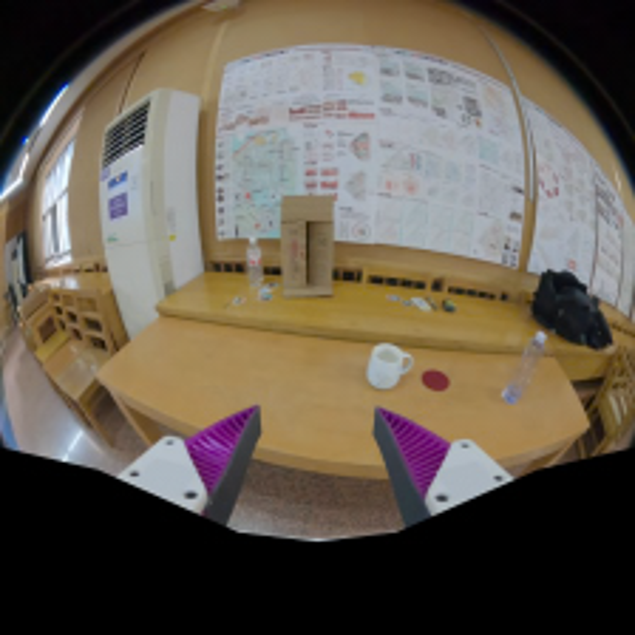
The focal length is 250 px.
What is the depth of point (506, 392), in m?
0.554
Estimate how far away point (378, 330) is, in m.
0.810
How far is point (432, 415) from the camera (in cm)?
54.5
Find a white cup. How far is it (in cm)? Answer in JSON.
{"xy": [386, 367], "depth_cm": 58.6}
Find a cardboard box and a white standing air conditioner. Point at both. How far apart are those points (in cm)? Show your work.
Cardboard box: pixel (307, 248), depth ~ 104.9 cm
White standing air conditioner: pixel (143, 194), depth ~ 78.0 cm
Gap across the image ~ 76.6 cm
Depth gap = 104.9 - 78.0 = 26.9 cm
Total distance = sqrt(gap across the image**2 + depth gap**2) = sqrt(76.6**2 + 26.9**2) = 81.2 cm
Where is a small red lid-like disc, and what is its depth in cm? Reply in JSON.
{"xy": [437, 375], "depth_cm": 67.4}
